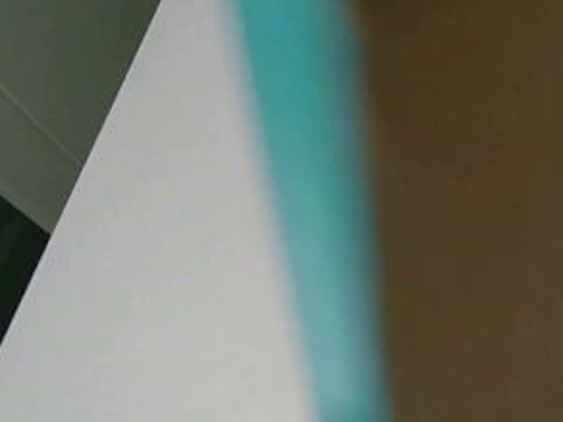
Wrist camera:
The camera is separated from point x=126, y=268 by 0.661 metres.
The actual distance between point x=116, y=166 and point x=207, y=239 is close to 0.129 metres.
The distance from the camera to point x=97, y=234 is 0.688 metres.
Point x=176, y=251 and point x=126, y=268 sit about 0.045 metres from each other.
The distance between the lens and point x=207, y=239 is 0.651 metres.
Comparing point x=176, y=251 with point x=186, y=70, the nearer to the camera is point x=176, y=251.
Point x=201, y=22 is at a depth of 0.785 metres.
The image puts point x=116, y=166 at a depth of 0.721 metres.
